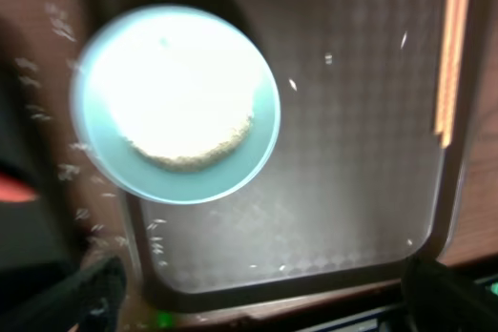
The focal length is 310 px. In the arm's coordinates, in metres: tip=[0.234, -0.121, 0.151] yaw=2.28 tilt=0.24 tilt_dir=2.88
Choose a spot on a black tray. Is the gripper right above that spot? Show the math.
Black tray: at (344, 208)
Spot straight below the gripper: (225, 143)
Offset right in the image ~ 0.107 m
Offset up in the image ~ -0.070 m
Image right, in the arm's axes = (cos(yaw), sin(yaw)) = (cos(2.28), sin(2.28)) = (-0.651, 0.759)
Image up, in the arm's axes = (-sin(yaw), cos(yaw)) = (-0.759, -0.651)
Move = offset right * image right + offset up * image up = 0.107 * (-0.651, 0.759) + (-0.070) * (-0.759, -0.651) = (-0.017, 0.127) m
Goal = tip + move = (0.234, -0.121) + (-0.017, 0.127) = (0.217, 0.006) m
Distance to move = sqrt((-0.017)**2 + 0.127**2) = 0.128 m
Lined up (within 0.02 m)? 0.128 >= 0.02, so no
